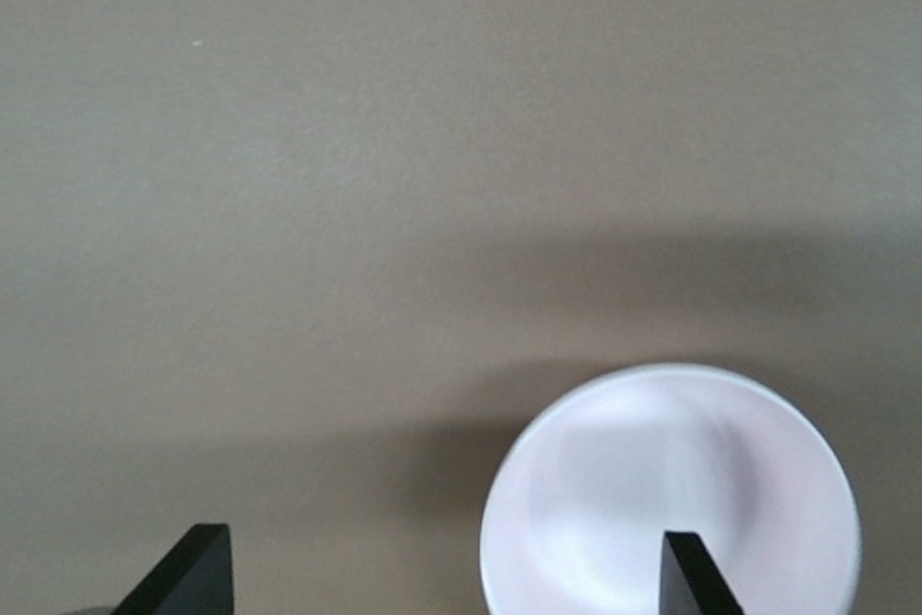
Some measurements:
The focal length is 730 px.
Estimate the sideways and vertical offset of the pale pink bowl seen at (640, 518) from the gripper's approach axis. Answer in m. 0.065 meters right, then 0.029 meters down
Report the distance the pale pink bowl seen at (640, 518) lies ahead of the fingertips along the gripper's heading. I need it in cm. roughly 10.4 centimeters
